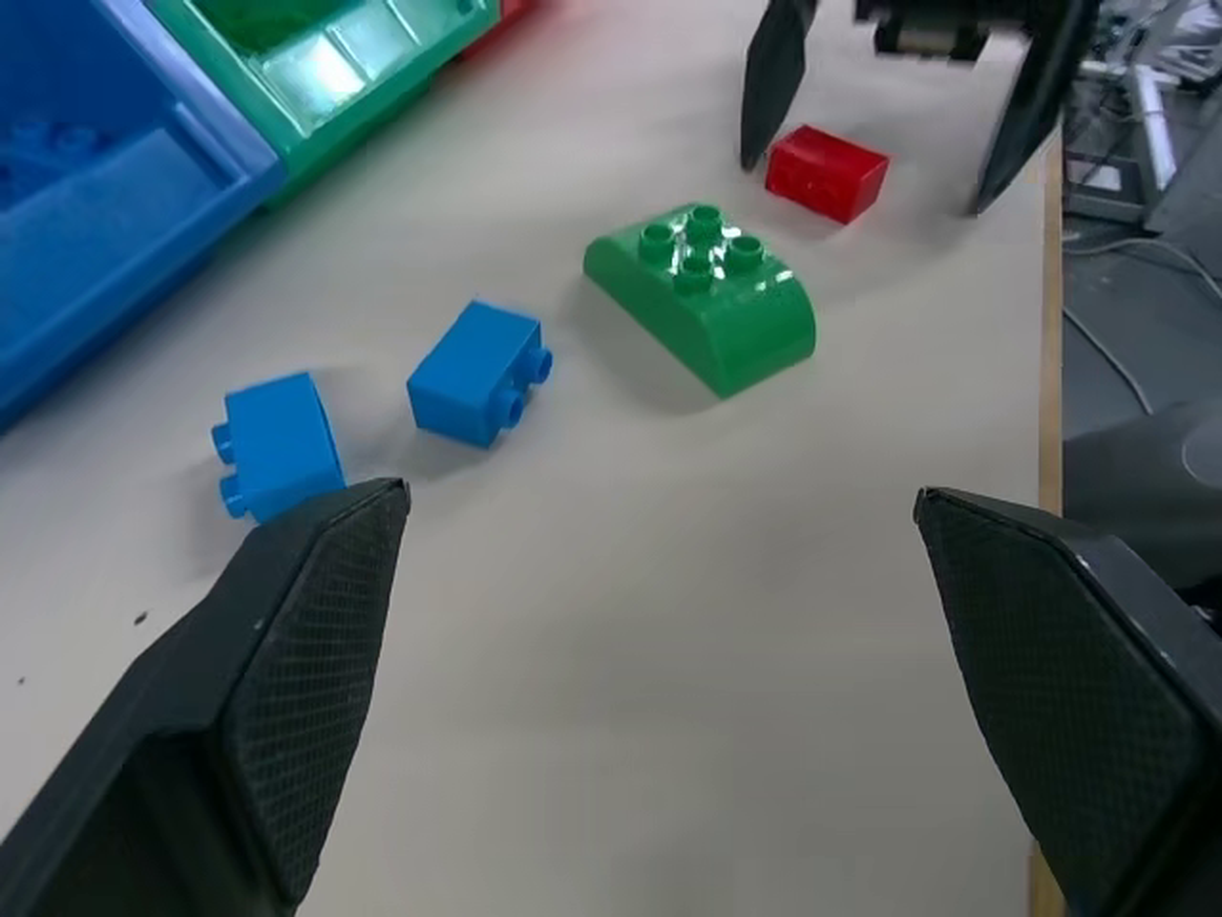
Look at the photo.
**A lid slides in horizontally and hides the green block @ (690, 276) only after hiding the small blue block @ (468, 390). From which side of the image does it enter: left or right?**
Left.

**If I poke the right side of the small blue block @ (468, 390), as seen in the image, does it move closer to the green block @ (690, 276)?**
No.

